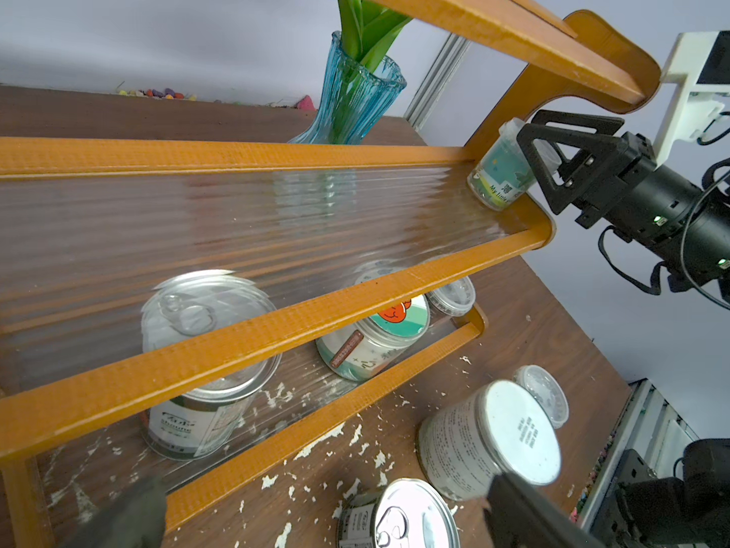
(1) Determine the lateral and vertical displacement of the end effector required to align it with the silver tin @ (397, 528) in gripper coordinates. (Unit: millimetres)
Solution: The gripper should go 54 millimetres to the right and 163 millimetres down.
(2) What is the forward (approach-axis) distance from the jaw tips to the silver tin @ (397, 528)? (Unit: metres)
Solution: 0.088 metres along the approach axis.
